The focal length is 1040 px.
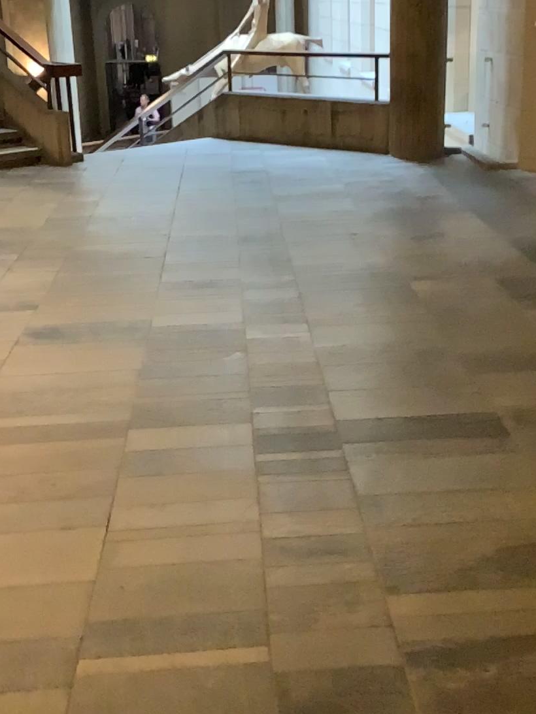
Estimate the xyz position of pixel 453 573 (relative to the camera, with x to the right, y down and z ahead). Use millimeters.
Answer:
(498, 579, 2823)

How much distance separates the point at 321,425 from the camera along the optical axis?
12.5 ft

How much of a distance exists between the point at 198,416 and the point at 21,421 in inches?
25.9

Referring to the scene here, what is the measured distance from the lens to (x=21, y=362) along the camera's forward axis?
14.9ft

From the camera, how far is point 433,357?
4437 millimetres

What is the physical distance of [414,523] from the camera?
310cm

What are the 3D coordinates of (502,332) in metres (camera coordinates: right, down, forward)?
(1.06, -0.11, 4.68)

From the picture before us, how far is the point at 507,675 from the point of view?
7.85ft

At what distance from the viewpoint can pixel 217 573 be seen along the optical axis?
9.43 feet

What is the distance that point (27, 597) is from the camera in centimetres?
279

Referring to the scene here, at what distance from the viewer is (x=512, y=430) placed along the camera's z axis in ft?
12.2

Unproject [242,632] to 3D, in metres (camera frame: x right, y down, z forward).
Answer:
(-0.06, 0.67, 2.61)

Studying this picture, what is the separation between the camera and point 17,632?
8.67ft
